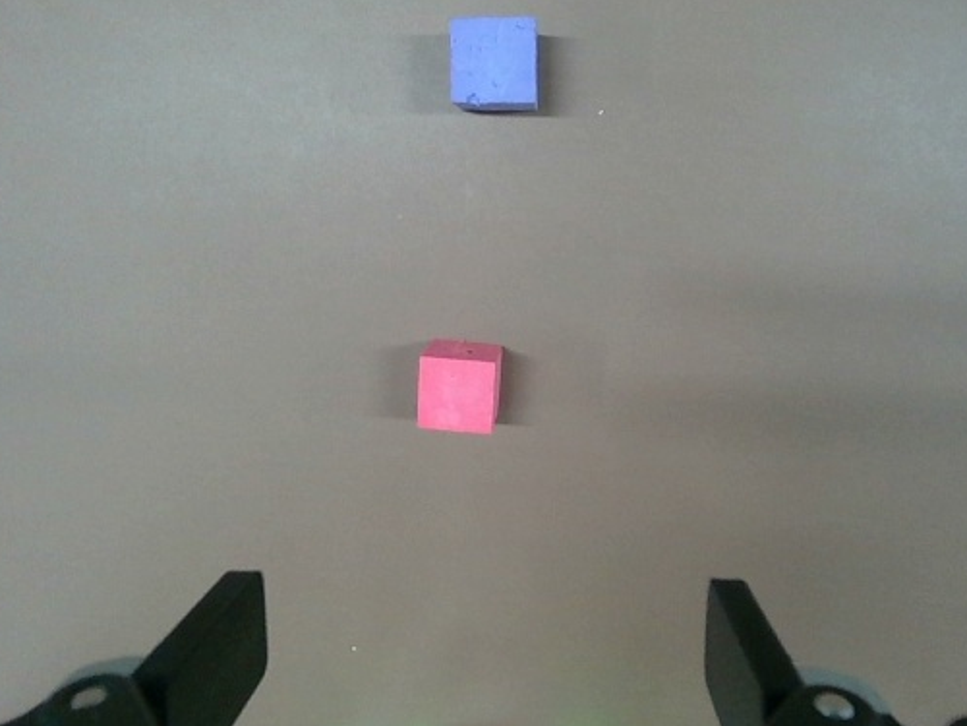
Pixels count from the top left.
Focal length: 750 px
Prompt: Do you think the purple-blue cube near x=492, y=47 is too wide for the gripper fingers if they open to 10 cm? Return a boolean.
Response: false

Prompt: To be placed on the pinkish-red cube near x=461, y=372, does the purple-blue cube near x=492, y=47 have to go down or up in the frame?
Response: down

